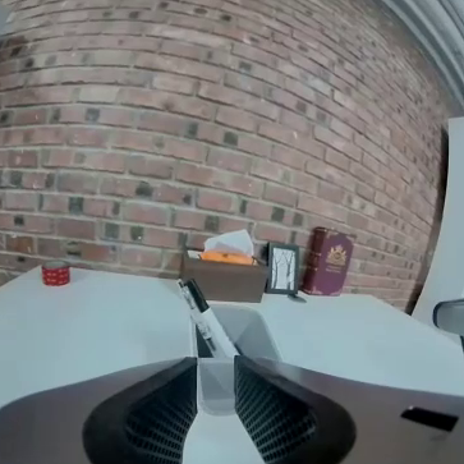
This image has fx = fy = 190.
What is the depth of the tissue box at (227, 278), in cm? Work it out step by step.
Actual size ≈ 20.5 cm
Opposite edges: (180, 270), (265, 285)
Size in pixels = √((265 - 180)² + (285 - 270)²) = 86 px
Distance from the camera = focal length × actual size / size in pixels = 190 × 20.5 / 86 = 45.3 cm
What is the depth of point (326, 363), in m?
0.288
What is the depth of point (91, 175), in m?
0.411
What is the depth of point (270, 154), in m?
0.504
